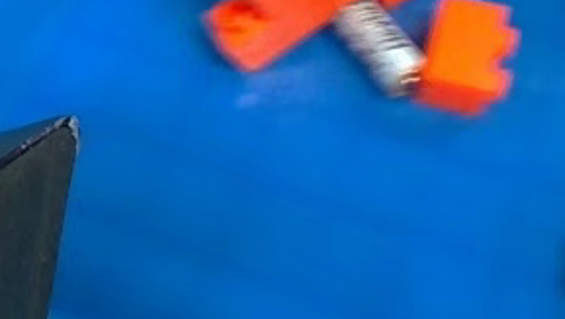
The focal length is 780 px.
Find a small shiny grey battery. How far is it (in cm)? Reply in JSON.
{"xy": [378, 45], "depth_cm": 21.8}
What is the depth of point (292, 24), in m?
0.219
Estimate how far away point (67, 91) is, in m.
0.224
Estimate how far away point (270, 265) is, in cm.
19.9
